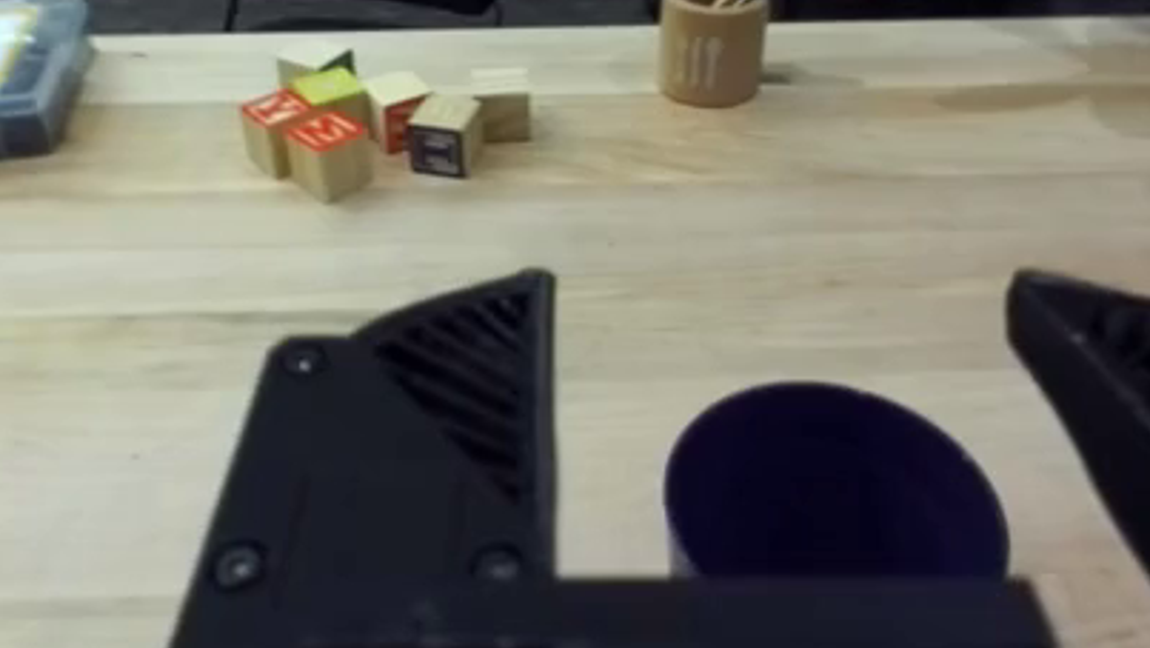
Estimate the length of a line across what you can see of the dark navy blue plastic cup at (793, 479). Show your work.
Actual size ~ 7.2 cm
Opposite edges: (666, 479), (983, 479)
Size in pixels = 983 - 666 = 317 px
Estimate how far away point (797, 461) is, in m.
0.265
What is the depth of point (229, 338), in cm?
42.9
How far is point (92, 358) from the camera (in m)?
0.420
